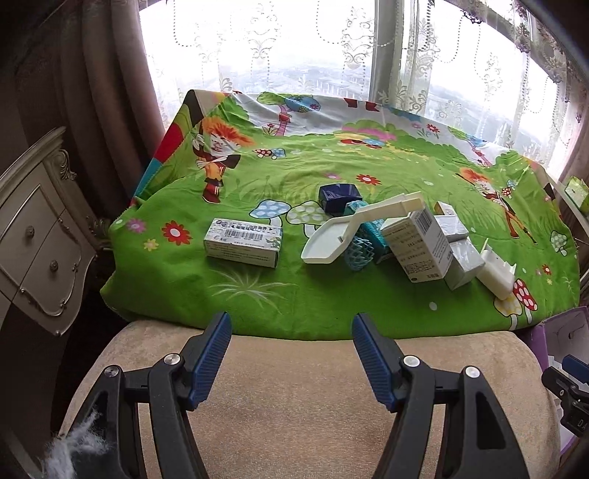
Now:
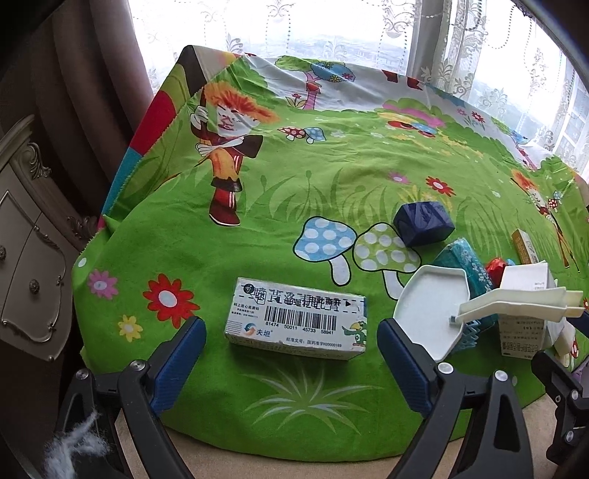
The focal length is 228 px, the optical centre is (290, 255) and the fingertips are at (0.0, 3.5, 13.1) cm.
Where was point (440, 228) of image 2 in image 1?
[346, 198]
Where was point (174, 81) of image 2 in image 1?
[182, 116]
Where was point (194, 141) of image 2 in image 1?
[194, 158]
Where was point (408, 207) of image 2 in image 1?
[325, 187]
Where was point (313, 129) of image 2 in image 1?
[277, 149]
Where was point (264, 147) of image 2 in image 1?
[240, 162]
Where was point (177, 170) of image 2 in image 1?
[183, 175]
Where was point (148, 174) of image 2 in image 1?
[165, 175]
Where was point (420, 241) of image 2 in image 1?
[334, 208]
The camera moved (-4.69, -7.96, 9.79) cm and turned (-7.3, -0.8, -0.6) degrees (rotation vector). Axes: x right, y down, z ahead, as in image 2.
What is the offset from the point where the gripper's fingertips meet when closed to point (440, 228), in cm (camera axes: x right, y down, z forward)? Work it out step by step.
In image 1: (346, 198)
Lens distortion: too large to triangulate
Depth by eye ≈ 15.4 cm
Right of the camera ≈ 12.1 cm
Down from the camera ≈ -2.1 cm
Offset = (right, down, depth) − fingertips = (12.1, -2.1, 15.4) − (0.0, 3.5, 13.1) = (12.1, -5.6, 2.3) cm
Would closing now pinch that exact spot? no
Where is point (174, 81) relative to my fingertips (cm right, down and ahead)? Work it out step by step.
In image 1: (182, 116)
Lens distortion: too large to triangulate
Depth by eye ≈ 16.5 cm
Right of the camera ≈ -12.3 cm
Down from the camera ≈ -18.4 cm
Offset = (right, down, depth) − fingertips = (-12.3, -18.4, 16.5) − (0.0, 3.5, 13.1) = (-12.3, -21.9, 3.4) cm
Would closing now pinch that exact spot? no
